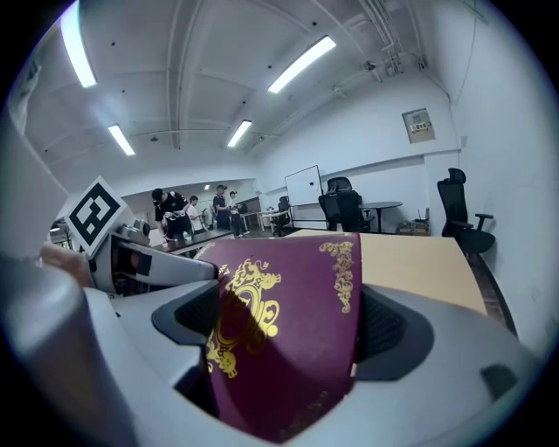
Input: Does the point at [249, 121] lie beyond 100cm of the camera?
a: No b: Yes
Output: b: Yes
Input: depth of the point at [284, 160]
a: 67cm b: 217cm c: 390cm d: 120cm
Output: c: 390cm
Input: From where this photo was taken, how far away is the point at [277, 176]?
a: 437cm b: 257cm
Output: a: 437cm
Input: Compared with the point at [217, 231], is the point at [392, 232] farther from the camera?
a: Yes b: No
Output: a: Yes
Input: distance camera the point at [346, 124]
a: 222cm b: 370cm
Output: a: 222cm
